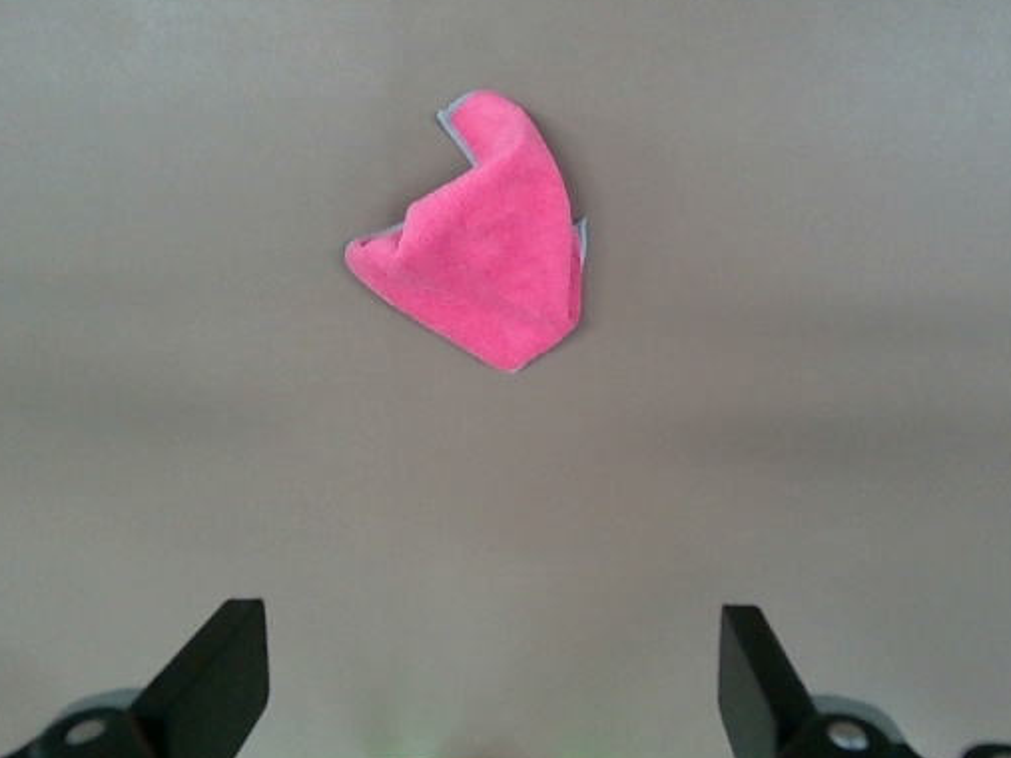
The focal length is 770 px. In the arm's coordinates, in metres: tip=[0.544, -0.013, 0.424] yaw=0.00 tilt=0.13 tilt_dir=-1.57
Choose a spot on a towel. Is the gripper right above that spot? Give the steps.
Towel: at (477, 238)
Spot straight below the gripper: (529, 289)
Error right in the image ≈ -0.034 m
Error up in the image ≈ 0.038 m
Image right, in the arm's axes = (cos(yaw), sin(yaw)) = (cos(0.00), sin(0.00)) = (1.000, 0.000)
Image up, in the arm's axes = (-sin(yaw), cos(yaw)) = (0.000, 1.000)
Move = error right × image right + error up × image up = -0.034 × (1.000, 0.000) + 0.038 × (0.000, 1.000) = (-0.034, 0.038) m
Target = tip + move = (0.544, -0.013) + (-0.034, 0.038) = (0.510, 0.025) m
Length of the move = √((-0.034)² + 0.038²) = 0.051 m
Lined up (within 0.02 m)? 0.051 ≥ 0.02, so no
